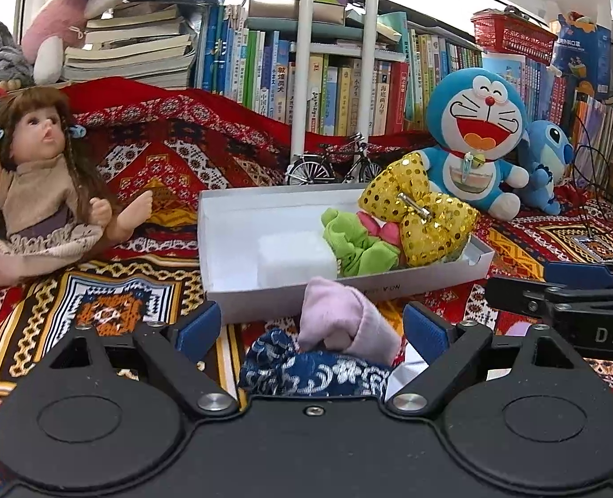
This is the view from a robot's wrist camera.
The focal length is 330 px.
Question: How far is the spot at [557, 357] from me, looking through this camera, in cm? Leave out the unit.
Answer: 7.1

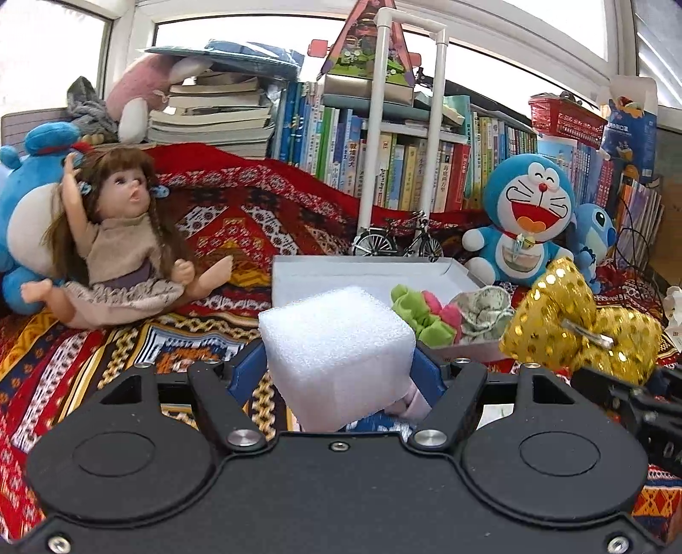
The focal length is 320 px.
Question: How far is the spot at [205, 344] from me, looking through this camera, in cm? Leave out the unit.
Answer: 29.4

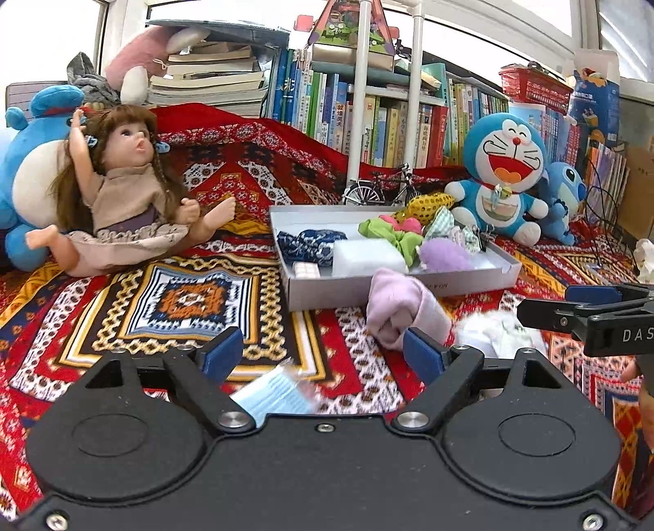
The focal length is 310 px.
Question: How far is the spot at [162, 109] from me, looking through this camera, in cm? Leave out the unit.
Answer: 37.2

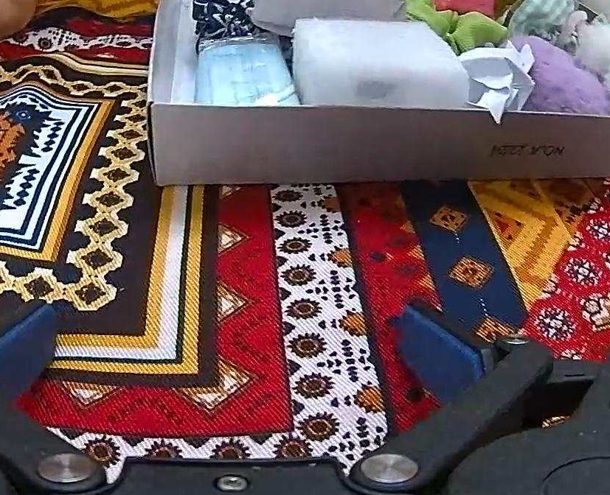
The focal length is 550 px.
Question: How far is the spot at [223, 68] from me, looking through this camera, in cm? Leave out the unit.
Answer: 21.9

